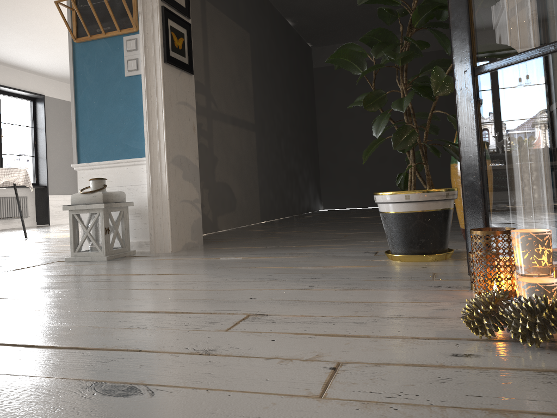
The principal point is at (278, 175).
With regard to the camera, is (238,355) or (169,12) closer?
(238,355)

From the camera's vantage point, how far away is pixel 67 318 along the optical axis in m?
1.35

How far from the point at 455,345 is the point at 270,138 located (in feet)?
17.8

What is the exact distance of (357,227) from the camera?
403 cm

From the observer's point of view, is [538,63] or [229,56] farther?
[229,56]

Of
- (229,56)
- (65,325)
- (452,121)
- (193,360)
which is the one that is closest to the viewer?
(193,360)

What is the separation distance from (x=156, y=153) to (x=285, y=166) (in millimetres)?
3949

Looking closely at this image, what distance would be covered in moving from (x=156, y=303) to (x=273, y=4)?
6.03 meters

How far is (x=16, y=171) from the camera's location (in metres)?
5.31

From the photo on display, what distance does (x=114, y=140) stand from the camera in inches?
122

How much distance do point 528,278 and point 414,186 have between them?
1047 millimetres

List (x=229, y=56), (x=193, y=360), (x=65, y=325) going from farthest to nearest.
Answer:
1. (x=229, y=56)
2. (x=65, y=325)
3. (x=193, y=360)

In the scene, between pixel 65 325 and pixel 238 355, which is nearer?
pixel 238 355

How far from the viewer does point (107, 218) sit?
2.76m

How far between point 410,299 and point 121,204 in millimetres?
2012

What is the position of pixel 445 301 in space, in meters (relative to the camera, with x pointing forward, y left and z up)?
(1.28, -0.44, -0.33)

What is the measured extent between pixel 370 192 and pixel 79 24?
624 cm

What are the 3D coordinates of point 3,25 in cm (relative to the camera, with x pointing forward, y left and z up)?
(694, 396, 217)

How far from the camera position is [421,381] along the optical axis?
2.50ft

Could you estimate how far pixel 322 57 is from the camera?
349 inches

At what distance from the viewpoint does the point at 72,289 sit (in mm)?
1830

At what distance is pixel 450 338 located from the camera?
0.97 metres

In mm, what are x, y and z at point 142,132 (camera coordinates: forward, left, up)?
(3041, 858, 275)
